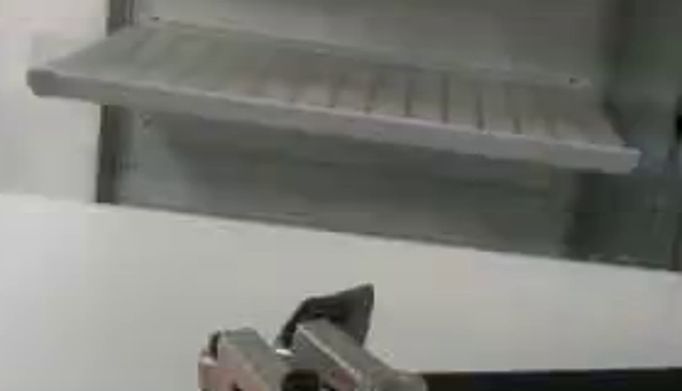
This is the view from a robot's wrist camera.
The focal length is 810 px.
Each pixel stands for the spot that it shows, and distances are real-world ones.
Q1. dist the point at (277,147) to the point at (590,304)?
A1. 1.09m.

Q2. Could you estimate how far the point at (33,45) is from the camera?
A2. 1.30m.

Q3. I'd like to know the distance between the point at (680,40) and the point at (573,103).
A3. 0.36m.

